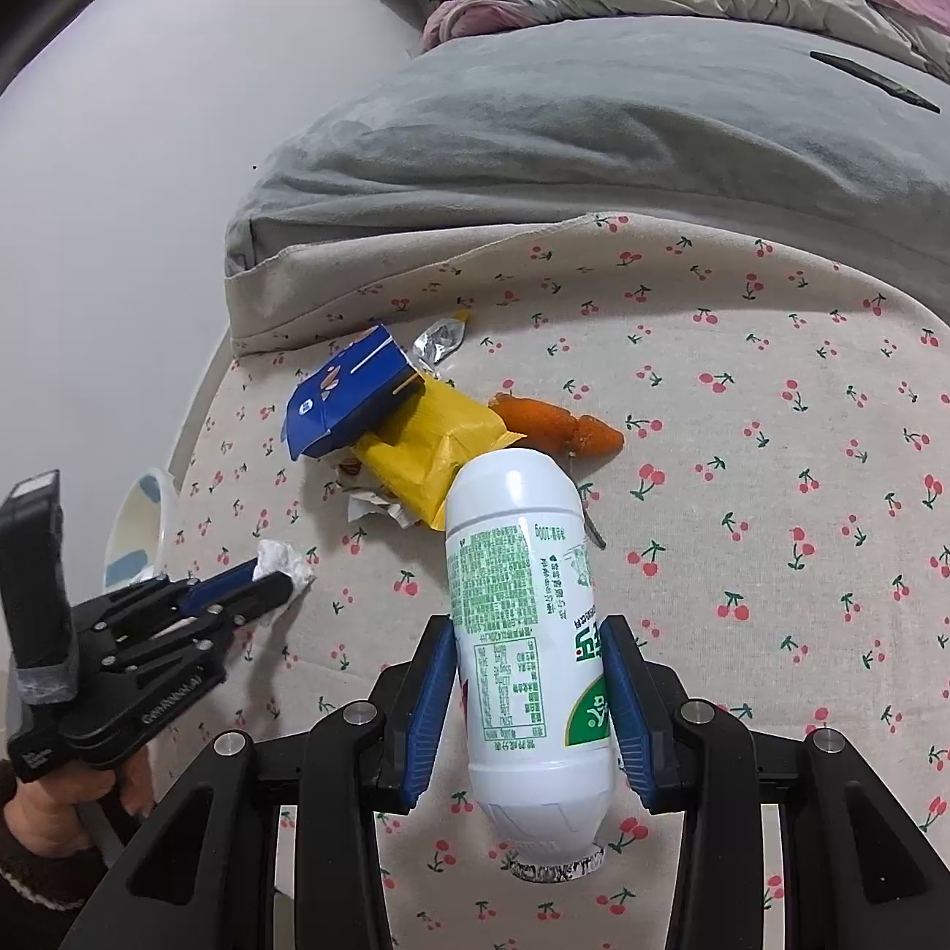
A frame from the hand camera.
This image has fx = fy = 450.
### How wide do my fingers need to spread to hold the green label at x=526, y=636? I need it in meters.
0.03 meters.

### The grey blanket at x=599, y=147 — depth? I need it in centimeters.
18 centimeters.

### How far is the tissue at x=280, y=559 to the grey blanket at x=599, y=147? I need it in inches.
11 inches.

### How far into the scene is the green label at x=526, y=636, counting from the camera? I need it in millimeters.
95 millimeters.

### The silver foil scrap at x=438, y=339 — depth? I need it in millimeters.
258 millimeters.

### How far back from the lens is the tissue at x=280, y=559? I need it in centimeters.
22 centimeters.

